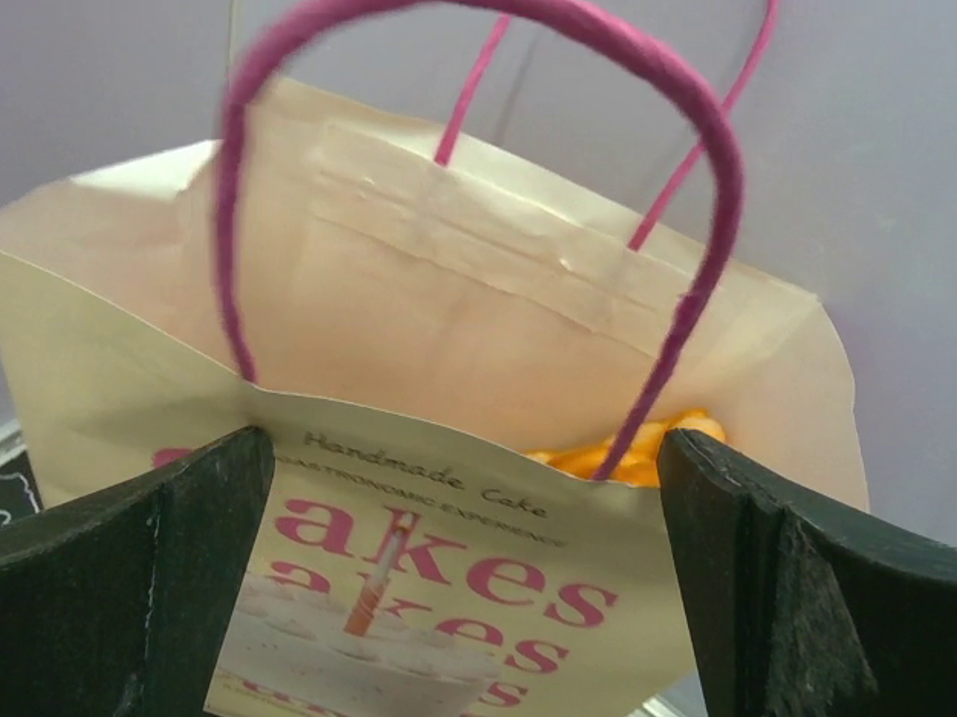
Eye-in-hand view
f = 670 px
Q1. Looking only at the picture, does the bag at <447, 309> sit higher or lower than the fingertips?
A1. Higher

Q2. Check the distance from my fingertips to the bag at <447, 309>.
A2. Approx. 5.2 inches

